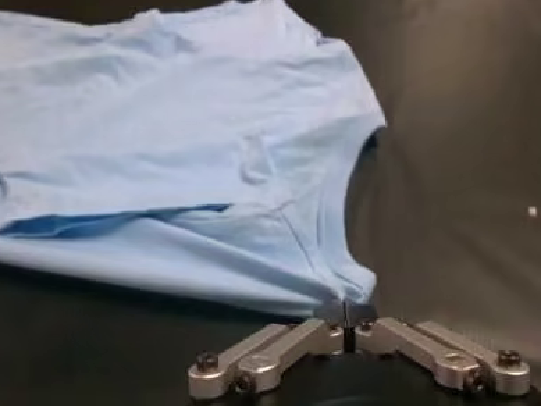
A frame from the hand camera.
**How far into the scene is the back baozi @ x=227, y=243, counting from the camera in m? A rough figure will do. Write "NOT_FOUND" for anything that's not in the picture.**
NOT_FOUND

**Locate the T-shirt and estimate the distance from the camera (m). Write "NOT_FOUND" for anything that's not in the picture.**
x=125, y=120, 0.35 metres

